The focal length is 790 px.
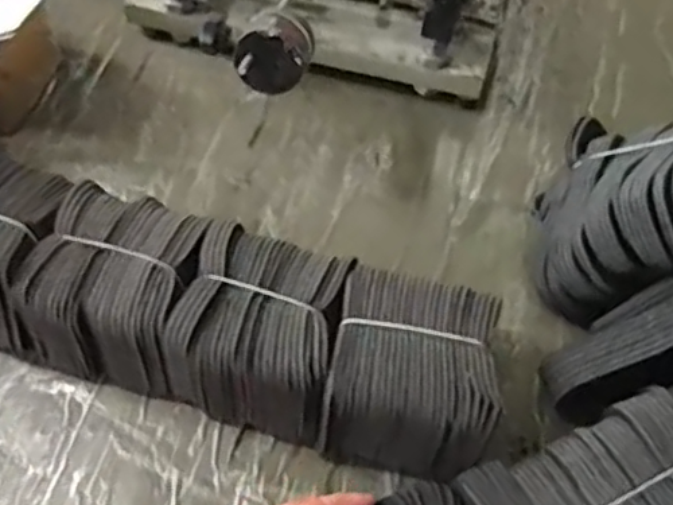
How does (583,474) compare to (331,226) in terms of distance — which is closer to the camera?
(583,474)

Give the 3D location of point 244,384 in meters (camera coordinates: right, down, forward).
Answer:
(-0.065, 0.093, 0.555)

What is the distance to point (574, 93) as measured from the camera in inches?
31.36

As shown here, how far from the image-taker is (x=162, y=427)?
1.993 feet

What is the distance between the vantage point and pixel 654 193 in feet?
1.85

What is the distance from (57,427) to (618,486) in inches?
16.03

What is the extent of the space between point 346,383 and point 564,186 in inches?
10.54

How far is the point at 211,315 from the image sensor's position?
559 millimetres

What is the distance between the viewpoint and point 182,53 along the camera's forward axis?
32.79 inches

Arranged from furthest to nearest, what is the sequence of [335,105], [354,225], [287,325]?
1. [335,105]
2. [354,225]
3. [287,325]

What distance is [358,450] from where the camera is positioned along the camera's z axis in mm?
584

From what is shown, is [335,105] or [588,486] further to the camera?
[335,105]

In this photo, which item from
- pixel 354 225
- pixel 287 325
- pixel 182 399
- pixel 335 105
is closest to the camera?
pixel 287 325

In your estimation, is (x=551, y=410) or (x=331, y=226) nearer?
(x=551, y=410)

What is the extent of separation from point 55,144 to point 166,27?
0.545 ft

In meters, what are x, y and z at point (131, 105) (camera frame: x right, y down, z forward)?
(-0.202, -0.145, 0.780)

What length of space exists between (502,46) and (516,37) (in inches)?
0.90

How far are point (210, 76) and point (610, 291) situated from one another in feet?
1.44

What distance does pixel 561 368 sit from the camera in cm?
58.0

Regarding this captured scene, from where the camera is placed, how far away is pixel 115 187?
72.2 centimetres

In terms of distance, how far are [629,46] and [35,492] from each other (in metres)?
0.71

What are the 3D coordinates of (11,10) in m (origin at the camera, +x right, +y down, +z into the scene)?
(-0.298, -0.222, 0.730)

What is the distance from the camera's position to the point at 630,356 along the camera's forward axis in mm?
564
